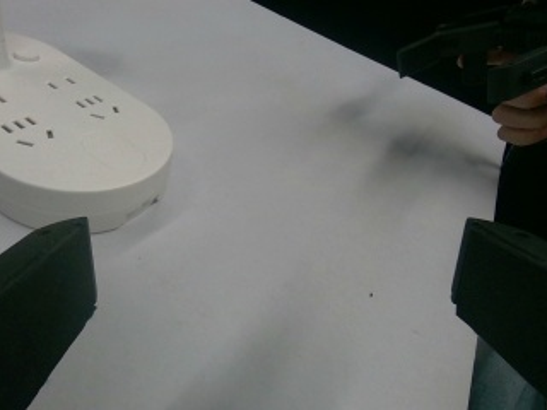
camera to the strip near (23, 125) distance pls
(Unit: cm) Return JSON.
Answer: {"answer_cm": 17.5}
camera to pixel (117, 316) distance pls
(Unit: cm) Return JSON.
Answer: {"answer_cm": 15.4}
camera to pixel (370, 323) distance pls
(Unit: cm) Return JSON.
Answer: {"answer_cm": 20.0}
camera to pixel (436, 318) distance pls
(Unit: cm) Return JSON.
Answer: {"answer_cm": 22.0}
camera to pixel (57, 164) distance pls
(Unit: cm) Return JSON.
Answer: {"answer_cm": 16.4}
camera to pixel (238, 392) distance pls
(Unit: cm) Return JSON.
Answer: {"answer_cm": 15.1}
